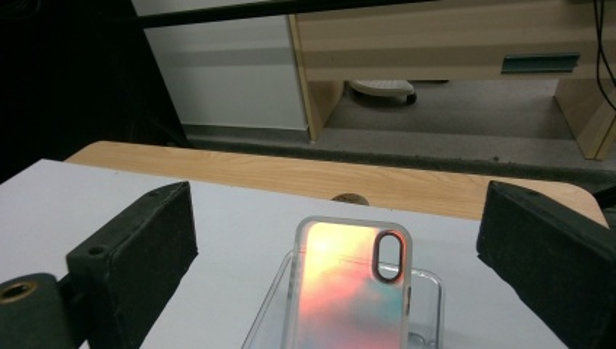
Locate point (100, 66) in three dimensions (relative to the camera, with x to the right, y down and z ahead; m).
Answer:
(-0.892, -0.466, 1.355)

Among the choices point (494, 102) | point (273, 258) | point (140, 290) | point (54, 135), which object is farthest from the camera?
point (494, 102)

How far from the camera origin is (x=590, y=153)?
46.66 inches

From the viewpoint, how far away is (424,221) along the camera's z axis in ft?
1.01

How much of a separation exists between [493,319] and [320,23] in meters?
1.25

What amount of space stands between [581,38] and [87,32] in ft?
5.92

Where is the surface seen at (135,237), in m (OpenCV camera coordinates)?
(-0.036, 0.013, 0.066)

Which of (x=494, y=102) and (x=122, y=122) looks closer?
(x=122, y=122)

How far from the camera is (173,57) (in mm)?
1582

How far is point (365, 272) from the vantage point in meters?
0.19

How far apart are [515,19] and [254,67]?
40.20 inches

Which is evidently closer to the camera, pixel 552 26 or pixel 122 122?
pixel 552 26

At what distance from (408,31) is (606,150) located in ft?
2.78

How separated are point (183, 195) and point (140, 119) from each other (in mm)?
1601

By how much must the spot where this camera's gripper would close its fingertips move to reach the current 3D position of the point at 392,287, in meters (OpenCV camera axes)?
(0.042, 0.060, 0.073)

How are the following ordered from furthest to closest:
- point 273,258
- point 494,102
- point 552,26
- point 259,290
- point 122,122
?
1. point 494,102
2. point 122,122
3. point 552,26
4. point 273,258
5. point 259,290

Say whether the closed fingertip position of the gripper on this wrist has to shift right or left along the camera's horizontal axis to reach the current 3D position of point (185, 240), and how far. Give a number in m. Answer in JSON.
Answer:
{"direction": "left", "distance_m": 0.043}

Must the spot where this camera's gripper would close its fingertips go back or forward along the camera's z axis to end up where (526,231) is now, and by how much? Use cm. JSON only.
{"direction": "back", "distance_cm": 3.5}

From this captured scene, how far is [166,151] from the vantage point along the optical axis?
54.5cm

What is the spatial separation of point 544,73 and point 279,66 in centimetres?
101.3

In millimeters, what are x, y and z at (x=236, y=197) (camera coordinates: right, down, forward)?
(-87, 28, 387)

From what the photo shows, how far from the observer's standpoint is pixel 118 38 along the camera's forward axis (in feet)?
4.28

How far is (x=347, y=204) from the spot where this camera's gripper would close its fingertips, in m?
0.24

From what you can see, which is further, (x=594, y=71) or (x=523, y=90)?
(x=523, y=90)

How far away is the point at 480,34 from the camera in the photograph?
3.575ft

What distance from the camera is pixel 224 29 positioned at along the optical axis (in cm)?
139.3

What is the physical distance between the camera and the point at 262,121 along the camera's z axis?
5.422 feet
